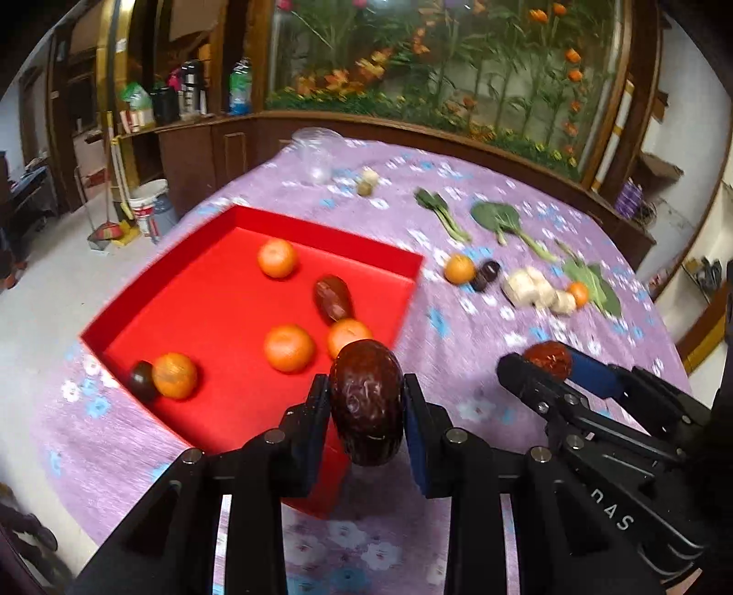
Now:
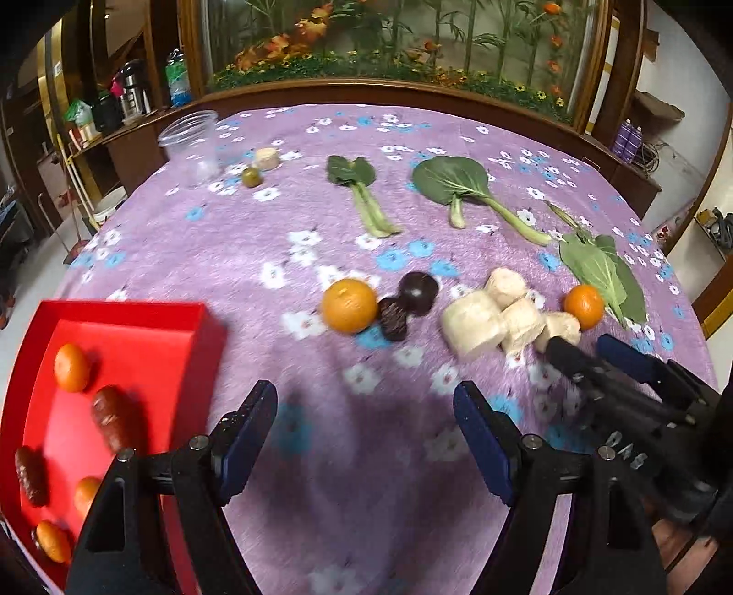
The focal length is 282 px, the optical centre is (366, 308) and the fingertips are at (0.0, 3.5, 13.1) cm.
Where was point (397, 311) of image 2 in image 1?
[482, 277]
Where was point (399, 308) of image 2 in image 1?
[482, 276]
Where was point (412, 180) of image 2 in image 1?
[471, 213]
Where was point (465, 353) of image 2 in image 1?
[518, 298]
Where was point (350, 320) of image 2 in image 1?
[463, 275]
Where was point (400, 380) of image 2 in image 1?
[487, 310]
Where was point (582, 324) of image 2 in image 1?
[576, 302]
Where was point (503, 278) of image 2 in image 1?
[532, 270]
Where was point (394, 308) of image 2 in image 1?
[481, 275]
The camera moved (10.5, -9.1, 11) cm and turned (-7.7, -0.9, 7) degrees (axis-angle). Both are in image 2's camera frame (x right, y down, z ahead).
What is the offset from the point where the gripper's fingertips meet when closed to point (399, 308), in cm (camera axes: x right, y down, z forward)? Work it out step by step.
In image 1: (482, 276)
Lens distortion: too large to triangulate
Depth ~ 16.4 cm
Right of the camera = (x - centre x) * depth / focal length = (399 - 366) * 16.4 / 282 = 1.9 cm
Down from the camera = (y - centre y) * depth / focal length = (308 - 308) * 16.4 / 282 = 0.0 cm
Offset = (right, down, depth) - fingertips = (1.9, 0.0, 16.4) - (0.0, 3.5, 13.1) = (1.9, -3.5, 3.3) cm
Between the fingers? no
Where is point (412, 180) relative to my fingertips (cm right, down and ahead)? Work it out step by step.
In image 1: (471, 213)
Lens distortion: too large to triangulate
Depth ~ 27.8 cm
Right of the camera ~ 5.0 cm
Down from the camera ~ -13.8 cm
Offset = (right, down, depth) - fingertips = (5.0, -13.8, 27.8) - (0.0, 3.5, 13.1) = (5.0, -17.3, 14.7) cm
Between the fingers? no
